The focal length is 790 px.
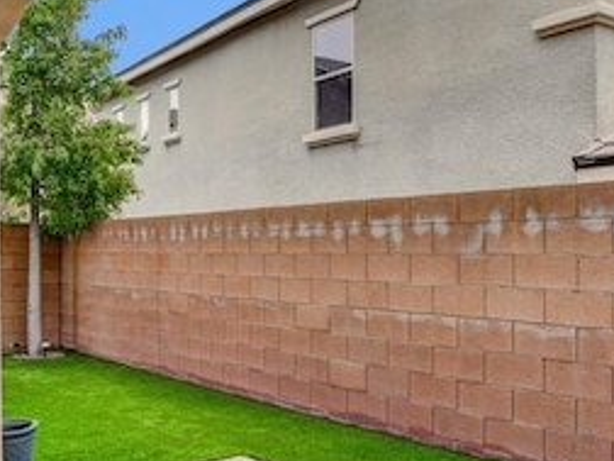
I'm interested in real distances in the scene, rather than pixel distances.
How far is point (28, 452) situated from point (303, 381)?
253cm

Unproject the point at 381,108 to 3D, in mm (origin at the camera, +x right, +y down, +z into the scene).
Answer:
(880, -1455, 9557)

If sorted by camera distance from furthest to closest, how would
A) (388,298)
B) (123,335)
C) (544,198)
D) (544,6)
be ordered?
(123,335)
(544,6)
(388,298)
(544,198)

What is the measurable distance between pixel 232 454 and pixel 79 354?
531cm

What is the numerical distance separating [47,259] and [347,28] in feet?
16.6

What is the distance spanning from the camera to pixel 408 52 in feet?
30.1

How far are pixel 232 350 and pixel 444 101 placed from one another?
141 inches

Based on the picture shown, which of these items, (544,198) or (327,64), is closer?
(544,198)

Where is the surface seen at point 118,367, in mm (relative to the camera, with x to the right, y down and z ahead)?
(-2192, 1583, 9040)

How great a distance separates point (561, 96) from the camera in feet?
24.6

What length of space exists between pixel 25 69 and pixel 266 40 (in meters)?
3.51

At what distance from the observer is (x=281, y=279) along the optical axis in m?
6.91

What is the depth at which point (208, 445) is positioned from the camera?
562cm

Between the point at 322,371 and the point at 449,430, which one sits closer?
the point at 449,430

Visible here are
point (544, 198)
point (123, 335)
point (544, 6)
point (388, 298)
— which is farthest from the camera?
point (123, 335)

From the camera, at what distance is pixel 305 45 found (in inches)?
426

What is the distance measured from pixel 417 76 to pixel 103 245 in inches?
169

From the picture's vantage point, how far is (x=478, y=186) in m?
8.31

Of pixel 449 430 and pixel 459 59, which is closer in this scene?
pixel 449 430

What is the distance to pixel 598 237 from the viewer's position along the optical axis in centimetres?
462

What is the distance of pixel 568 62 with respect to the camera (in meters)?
7.45

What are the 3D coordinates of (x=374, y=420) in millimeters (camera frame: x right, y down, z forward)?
(504, 1454, 6013)

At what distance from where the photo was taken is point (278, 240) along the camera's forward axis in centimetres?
696
